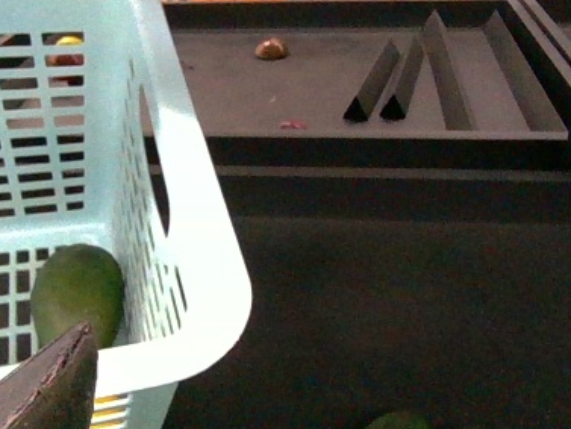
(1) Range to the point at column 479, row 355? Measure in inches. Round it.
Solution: 24 inches
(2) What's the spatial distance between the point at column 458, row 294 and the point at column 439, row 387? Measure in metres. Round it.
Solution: 0.15 metres
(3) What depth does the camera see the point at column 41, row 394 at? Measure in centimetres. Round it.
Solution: 8 centimetres
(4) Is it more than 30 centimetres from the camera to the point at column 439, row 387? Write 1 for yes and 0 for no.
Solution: 1
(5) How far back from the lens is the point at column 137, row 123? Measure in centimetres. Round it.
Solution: 36 centimetres
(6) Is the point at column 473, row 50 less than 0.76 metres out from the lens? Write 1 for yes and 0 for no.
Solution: 0
